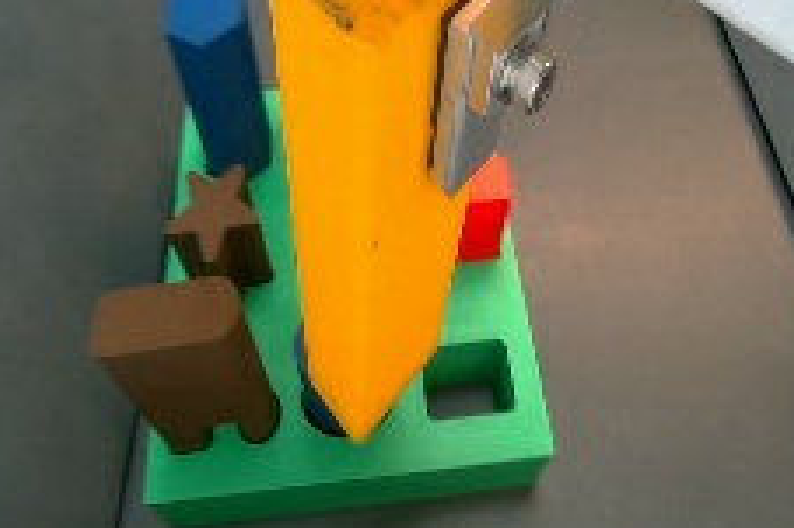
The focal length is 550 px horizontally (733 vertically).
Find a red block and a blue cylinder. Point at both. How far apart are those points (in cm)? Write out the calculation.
Red block: pixel (491, 194), depth ≈ 31.8 cm
Blue cylinder: pixel (208, 33), depth ≈ 31.3 cm
Difference in the image plane ≈ 17.7 cm
Depth difference = 31.8 - 31.3 = 0.5 cm
Total distance = sqrt(difference in the image plane^2 + depth difference^2) = sqrt(17.7^2 + 0.5^2) = 17.7 cm
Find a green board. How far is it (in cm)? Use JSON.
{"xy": [477, 421], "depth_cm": 31.3}
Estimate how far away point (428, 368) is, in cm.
35.2
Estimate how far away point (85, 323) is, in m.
0.360
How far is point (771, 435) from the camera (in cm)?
35.2
